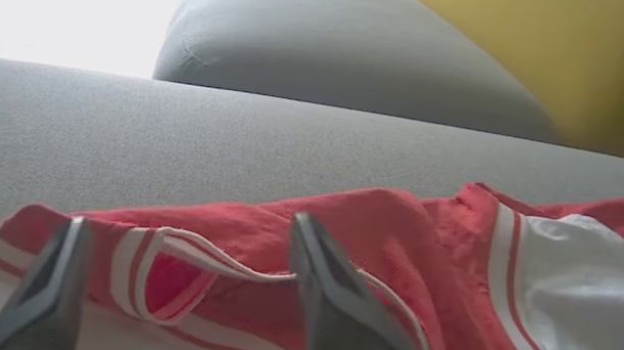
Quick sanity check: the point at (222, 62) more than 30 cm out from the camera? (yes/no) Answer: Yes.
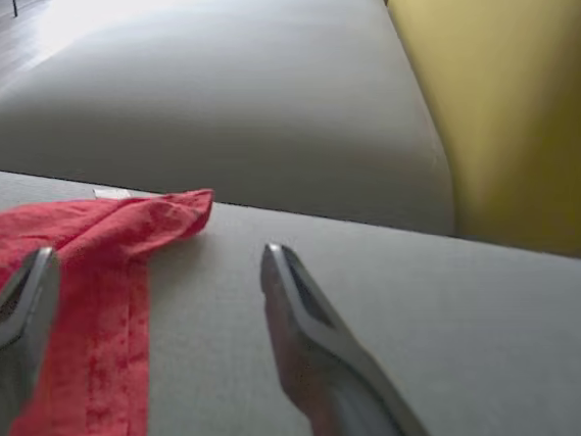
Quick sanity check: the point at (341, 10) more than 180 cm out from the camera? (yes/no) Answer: No.
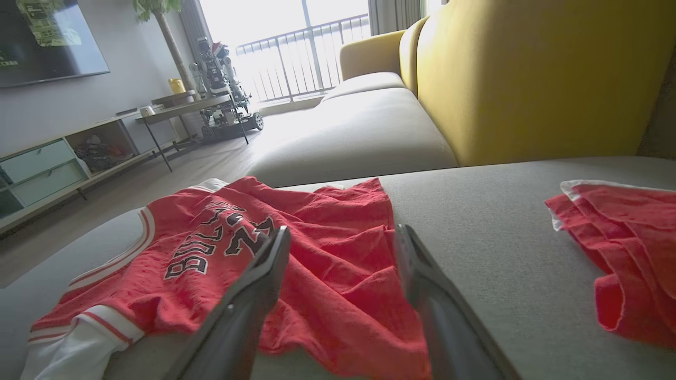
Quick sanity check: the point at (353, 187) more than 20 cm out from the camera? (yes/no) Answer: Yes.
